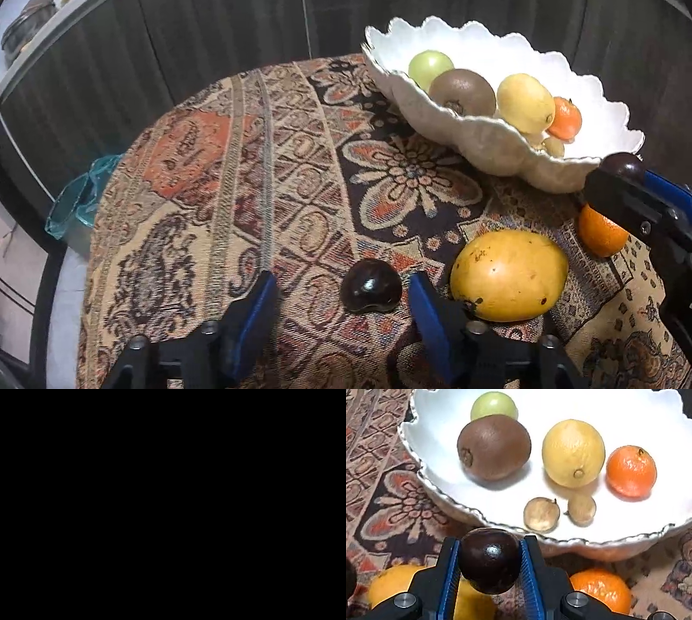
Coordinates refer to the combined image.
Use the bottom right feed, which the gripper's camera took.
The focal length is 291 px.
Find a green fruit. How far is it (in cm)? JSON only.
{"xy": [493, 405], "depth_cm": 27.3}
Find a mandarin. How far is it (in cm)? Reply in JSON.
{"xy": [631, 471], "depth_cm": 21.7}
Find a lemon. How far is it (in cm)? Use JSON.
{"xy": [572, 451], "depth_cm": 21.2}
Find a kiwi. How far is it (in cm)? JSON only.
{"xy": [493, 447], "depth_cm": 22.6}
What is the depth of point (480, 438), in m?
0.227
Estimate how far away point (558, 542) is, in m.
0.140
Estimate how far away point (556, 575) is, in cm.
8.9
